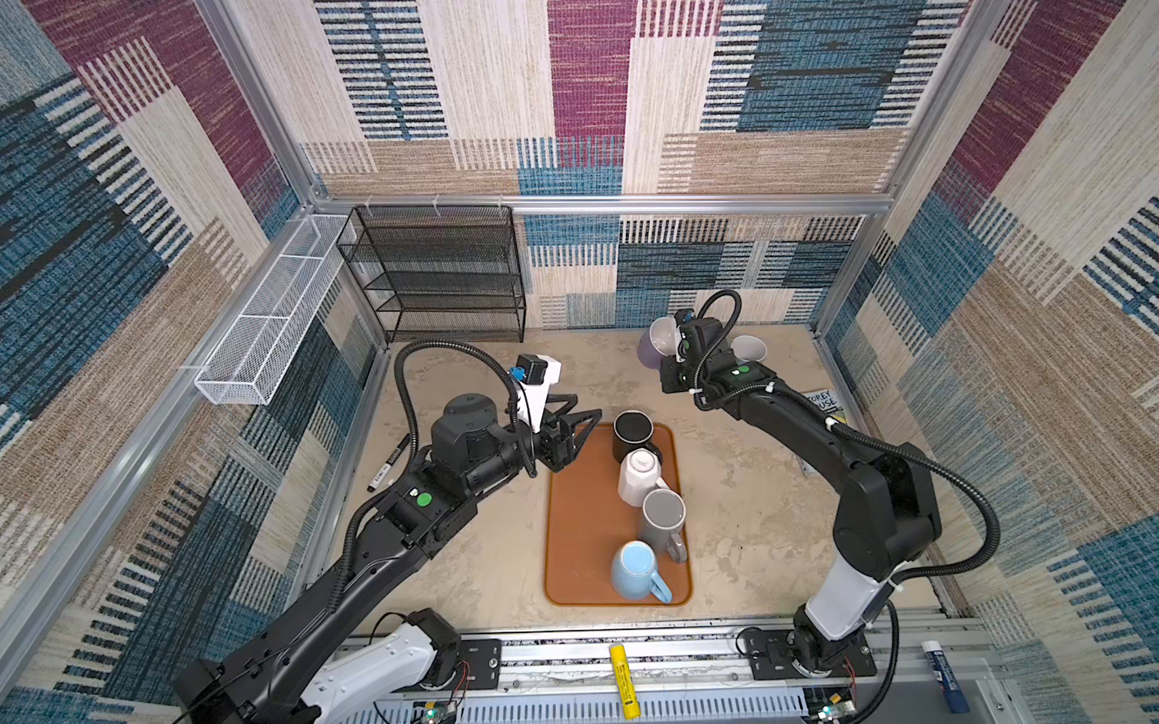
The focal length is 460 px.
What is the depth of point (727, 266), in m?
1.13
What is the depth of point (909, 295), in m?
0.93
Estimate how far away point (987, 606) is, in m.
0.77
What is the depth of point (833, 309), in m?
1.21
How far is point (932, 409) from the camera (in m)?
0.88
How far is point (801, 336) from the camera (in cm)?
124.6
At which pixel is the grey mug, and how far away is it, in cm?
(664, 511), 79.3 cm
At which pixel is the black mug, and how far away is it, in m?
(632, 428), 0.922 m
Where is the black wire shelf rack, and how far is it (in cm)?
(412, 263), 110.6 cm
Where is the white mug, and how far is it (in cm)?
(640, 469), 84.8 cm
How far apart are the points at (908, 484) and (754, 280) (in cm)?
75.9
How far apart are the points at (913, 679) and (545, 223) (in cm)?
107.1
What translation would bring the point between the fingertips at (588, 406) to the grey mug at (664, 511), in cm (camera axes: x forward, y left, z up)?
13.9, -13.3, -19.1
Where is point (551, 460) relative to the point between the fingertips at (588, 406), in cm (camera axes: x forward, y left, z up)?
-7.5, 4.7, -6.4
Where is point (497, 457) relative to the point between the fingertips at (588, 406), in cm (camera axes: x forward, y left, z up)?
-10.6, 11.0, -5.4
